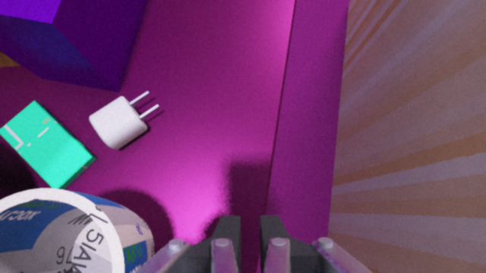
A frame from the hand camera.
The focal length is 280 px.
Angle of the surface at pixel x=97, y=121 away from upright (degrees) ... 87
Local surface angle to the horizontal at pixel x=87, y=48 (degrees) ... 90
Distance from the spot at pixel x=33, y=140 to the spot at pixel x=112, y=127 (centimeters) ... 6
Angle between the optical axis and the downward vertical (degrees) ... 15
